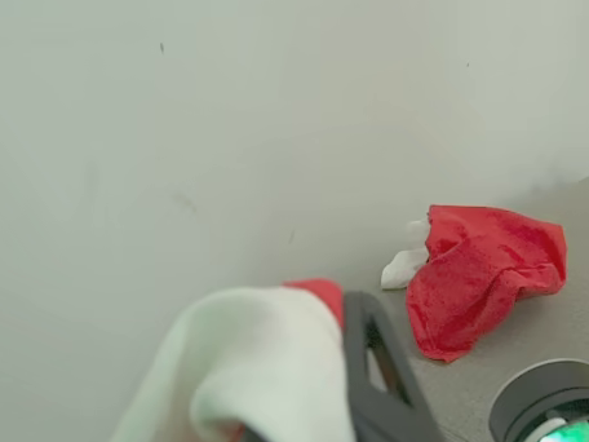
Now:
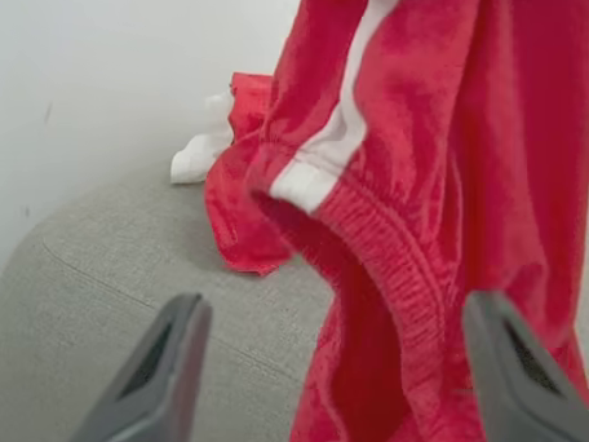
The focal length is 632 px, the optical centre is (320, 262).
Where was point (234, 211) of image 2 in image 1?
[428, 312]
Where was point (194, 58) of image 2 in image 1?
[401, 182]
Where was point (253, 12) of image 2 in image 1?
[451, 140]
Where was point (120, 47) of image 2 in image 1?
[345, 180]
